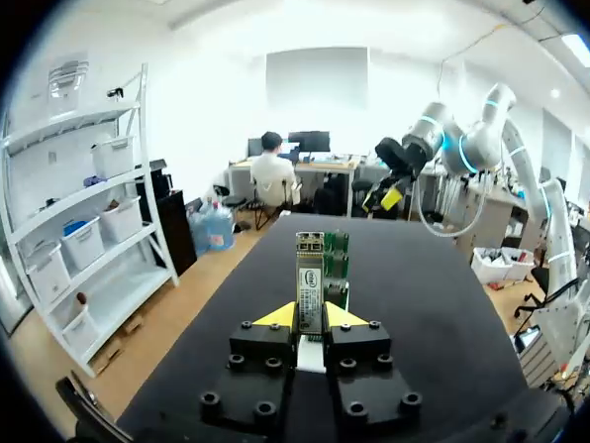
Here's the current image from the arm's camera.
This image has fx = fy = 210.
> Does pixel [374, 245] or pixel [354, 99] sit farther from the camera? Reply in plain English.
Given pixel [374, 245] and pixel [354, 99], the farther one from the lens is pixel [354, 99].
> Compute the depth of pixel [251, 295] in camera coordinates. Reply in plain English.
Pixel [251, 295] is at a depth of 44 cm.
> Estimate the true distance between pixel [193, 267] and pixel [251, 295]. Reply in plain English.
The estimated distance from pixel [251, 295] to pixel [193, 267] is 165 cm.
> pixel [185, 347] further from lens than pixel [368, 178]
no
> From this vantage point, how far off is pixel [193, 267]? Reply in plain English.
Along the camera's viewing axis, pixel [193, 267] is 181 cm out.
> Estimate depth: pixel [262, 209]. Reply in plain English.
The z-distance from the camera to pixel [262, 209] is 296 cm.
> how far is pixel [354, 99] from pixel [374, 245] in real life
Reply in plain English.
distance from pixel [374, 245] to pixel [354, 99] is roughly 276 cm
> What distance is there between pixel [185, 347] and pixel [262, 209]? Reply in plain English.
distance from pixel [185, 347] to pixel [262, 209] is roughly 271 cm
